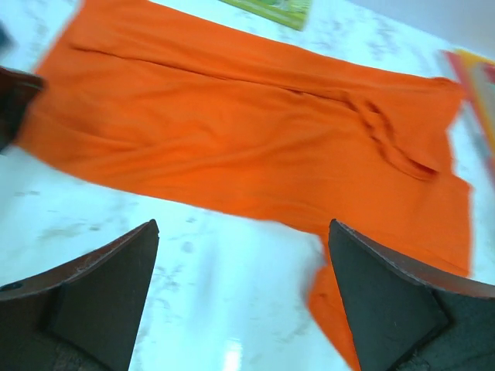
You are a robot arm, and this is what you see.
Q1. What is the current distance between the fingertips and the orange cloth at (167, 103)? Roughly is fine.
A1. 11 inches in a straight line.

